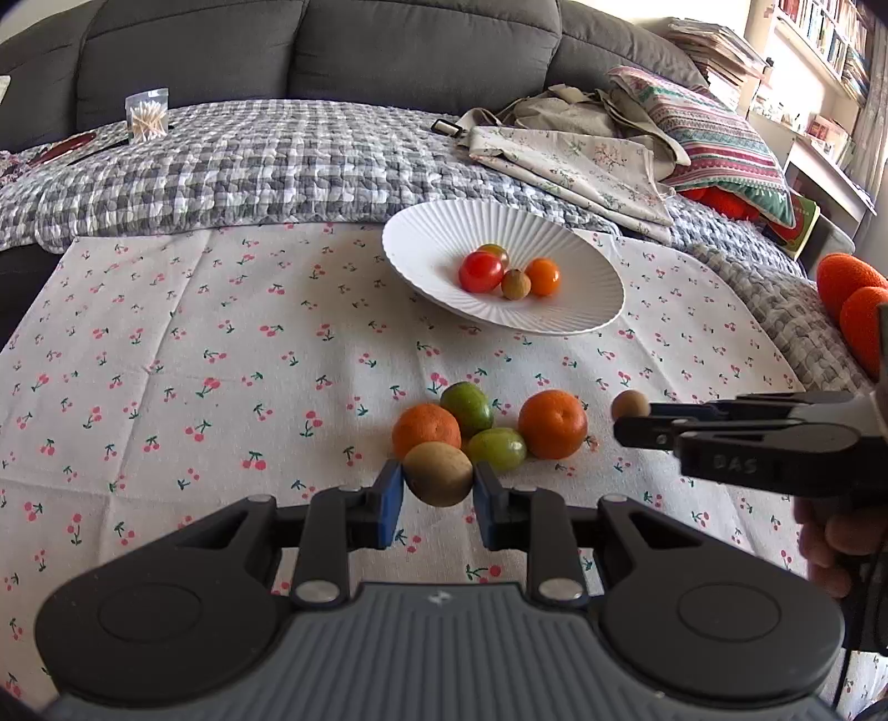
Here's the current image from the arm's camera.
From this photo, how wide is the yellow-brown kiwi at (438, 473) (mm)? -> Approximately 25 mm.
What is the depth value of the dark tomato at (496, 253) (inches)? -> It's 14.3 in away.
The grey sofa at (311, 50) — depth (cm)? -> That's 66.5 cm.
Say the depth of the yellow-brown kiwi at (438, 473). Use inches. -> Maybe 5.4 in.
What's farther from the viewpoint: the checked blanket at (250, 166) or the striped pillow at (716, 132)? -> the striped pillow
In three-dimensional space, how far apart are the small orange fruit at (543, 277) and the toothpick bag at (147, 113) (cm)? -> Somewhere around 60.4 cm.
